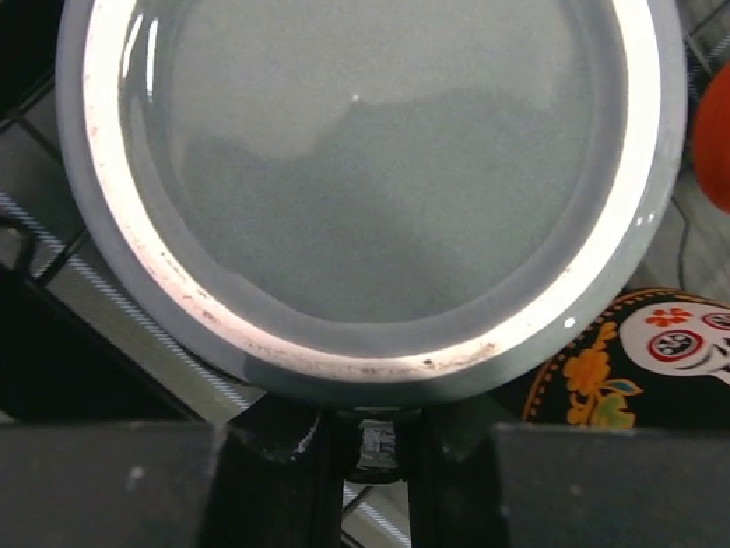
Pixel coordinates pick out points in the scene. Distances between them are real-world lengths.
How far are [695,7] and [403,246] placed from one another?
19.9cm

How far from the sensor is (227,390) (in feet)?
0.66

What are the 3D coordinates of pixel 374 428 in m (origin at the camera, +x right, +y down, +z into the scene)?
(0.002, 0.028, 0.100)

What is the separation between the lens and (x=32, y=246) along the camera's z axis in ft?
0.57

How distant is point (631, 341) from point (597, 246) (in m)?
0.10

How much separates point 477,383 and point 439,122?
0.139 ft

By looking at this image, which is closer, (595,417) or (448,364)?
(448,364)

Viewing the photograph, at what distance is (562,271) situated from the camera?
0.288 ft

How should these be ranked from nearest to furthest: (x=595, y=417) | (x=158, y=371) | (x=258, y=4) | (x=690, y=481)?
(x=690, y=481) < (x=258, y=4) < (x=595, y=417) < (x=158, y=371)

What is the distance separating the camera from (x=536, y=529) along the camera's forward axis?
33mm

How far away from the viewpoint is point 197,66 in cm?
8.5

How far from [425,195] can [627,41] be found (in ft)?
0.13

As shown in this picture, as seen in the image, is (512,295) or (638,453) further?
(512,295)

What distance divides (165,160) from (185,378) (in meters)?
0.12

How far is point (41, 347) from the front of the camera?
0.18 metres

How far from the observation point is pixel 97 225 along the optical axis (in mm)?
86

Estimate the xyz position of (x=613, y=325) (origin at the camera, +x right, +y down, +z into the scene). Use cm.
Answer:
(8.2, 1.7, 17.8)

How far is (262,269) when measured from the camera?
0.09m

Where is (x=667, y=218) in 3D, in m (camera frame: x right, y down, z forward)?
(0.128, -0.023, 0.226)

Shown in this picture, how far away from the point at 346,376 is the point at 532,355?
3.1cm

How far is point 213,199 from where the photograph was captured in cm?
8.7

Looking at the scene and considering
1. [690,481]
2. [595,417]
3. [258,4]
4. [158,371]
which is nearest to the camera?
[690,481]

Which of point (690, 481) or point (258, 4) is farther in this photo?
point (258, 4)
